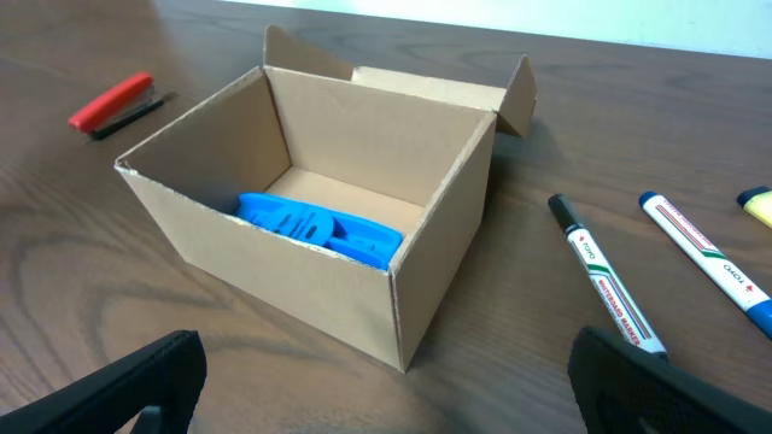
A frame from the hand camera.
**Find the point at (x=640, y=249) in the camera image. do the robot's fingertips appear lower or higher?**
Lower

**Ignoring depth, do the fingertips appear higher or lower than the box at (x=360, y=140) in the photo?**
Lower

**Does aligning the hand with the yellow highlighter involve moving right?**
Yes

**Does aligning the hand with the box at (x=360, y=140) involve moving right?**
No

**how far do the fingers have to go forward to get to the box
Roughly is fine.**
23 cm

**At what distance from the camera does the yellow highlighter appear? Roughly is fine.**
28 cm

